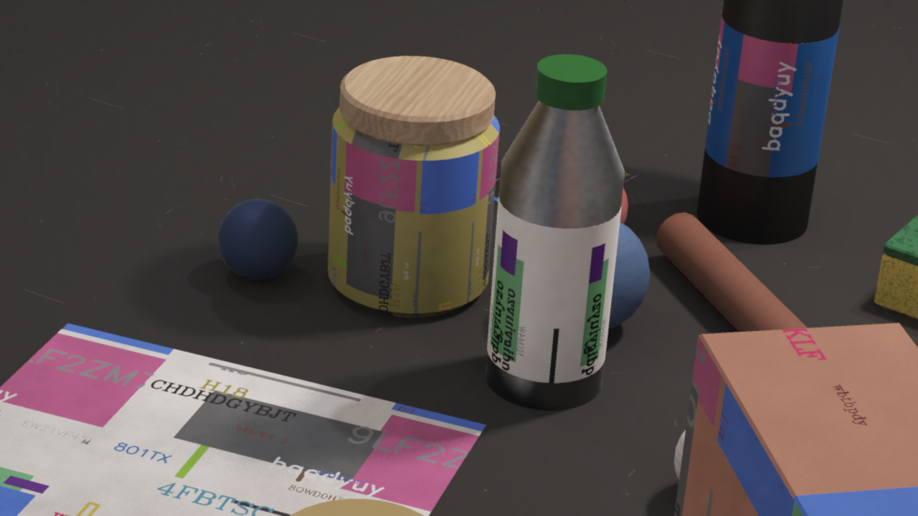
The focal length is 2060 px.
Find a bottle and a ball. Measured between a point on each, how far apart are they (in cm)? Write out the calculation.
Bottle: at (556, 244), depth ≈ 89.2 cm
Ball: at (257, 239), depth ≈ 99.8 cm
Gap in the image plane ≈ 14.0 cm
Depth gap = 99.8 - 89.2 = 10.6 cm
Distance = sqrt(gap in the image plane^2 + depth gap^2) = sqrt(14.0^2 + 10.6^2) = 17.6 cm
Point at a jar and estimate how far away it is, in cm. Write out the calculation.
Position in the image: (412, 185)
Edge pixels: (409, 317), (418, 55)
Span in the image = sqrt((418 - 409)^2 + (317 - 55)^2) = 262 px
True span ≈ 12.8 cm
Distance from the camera = focal length * true span / span in the image = 2060 * 12.8 / 262 = 100.6 cm
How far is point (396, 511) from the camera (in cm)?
65.3
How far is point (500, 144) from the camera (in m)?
1.176
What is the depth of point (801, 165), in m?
1.070
